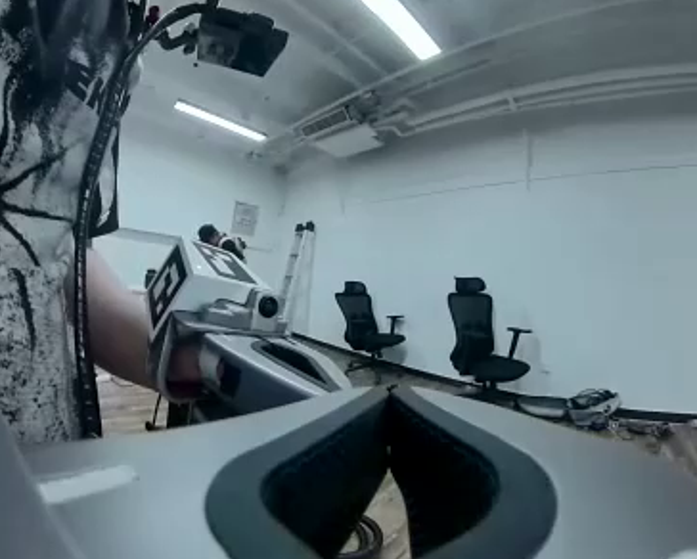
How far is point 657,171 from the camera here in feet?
5.07

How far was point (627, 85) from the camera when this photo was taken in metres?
1.37

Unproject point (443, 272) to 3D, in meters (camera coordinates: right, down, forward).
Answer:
(1.065, -0.066, 3.149)

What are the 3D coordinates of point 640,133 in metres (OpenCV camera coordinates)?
(2.601, -1.281, 1.614)

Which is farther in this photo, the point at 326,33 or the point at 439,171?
the point at 439,171

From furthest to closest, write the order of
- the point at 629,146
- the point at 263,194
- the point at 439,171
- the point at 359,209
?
the point at 263,194 > the point at 359,209 > the point at 439,171 > the point at 629,146

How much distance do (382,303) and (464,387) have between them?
148.4 centimetres

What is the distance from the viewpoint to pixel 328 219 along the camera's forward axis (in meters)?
4.71

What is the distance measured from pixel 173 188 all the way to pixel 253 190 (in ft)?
4.93

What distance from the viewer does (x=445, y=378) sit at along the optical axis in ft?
10.08

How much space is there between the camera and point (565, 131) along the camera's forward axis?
7.023 ft

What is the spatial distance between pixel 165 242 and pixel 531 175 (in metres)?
5.33

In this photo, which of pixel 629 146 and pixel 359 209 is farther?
pixel 359 209

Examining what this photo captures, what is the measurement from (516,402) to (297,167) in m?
5.30

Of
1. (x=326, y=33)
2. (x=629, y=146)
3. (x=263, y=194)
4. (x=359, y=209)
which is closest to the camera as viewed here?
(x=629, y=146)

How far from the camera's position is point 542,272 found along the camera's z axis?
2.35 meters

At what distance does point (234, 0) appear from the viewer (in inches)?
79.08

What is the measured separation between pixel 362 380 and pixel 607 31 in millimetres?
4580

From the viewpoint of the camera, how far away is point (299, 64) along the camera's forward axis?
291.2 cm

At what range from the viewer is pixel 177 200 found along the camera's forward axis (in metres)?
4.53

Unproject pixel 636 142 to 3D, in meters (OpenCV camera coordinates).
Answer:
(2.556, -1.189, 1.653)

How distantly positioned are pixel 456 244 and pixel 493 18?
246.4 centimetres

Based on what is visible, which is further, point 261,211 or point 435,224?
point 261,211
